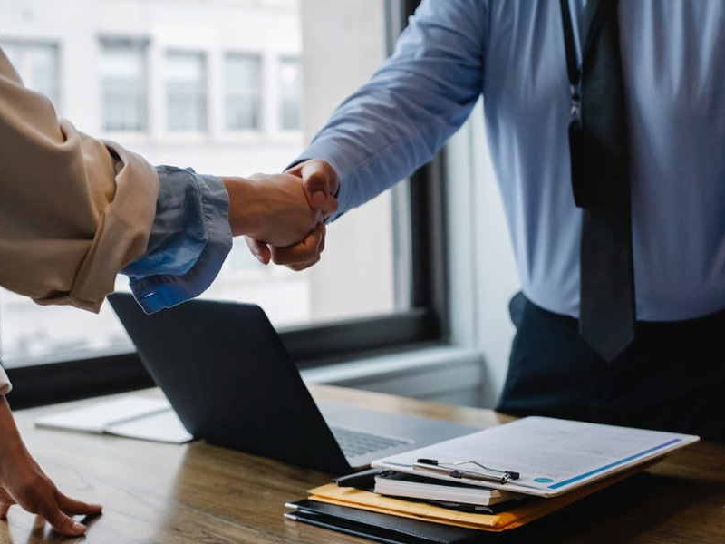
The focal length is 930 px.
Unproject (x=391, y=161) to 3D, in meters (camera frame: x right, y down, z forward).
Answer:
(0.05, -0.19, 1.56)

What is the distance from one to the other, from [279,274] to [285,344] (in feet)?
0.81

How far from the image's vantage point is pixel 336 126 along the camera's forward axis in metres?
1.53

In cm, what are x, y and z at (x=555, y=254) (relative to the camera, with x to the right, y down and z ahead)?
(31, -3, 150)

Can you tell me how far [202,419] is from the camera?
1303mm

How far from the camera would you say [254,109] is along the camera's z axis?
8.18 feet

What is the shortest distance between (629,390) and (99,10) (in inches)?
58.0

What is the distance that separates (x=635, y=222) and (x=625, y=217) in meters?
0.07

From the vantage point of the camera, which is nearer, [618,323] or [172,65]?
[618,323]

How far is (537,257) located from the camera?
5.00 ft

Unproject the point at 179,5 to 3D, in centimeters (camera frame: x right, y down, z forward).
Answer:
(-45, -66, 230)

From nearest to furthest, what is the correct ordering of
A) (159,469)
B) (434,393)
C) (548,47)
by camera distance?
(159,469) < (548,47) < (434,393)

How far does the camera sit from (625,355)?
4.59ft

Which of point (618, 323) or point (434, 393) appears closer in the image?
point (618, 323)

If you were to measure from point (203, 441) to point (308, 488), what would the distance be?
30 cm

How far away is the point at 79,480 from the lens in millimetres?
1176

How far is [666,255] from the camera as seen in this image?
139 cm

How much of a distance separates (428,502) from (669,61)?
804 mm

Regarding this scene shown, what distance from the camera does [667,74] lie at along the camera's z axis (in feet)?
4.49

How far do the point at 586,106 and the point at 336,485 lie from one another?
721mm

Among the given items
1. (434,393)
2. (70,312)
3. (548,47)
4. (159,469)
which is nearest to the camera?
(159,469)

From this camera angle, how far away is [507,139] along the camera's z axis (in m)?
1.57

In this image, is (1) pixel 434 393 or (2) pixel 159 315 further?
(1) pixel 434 393
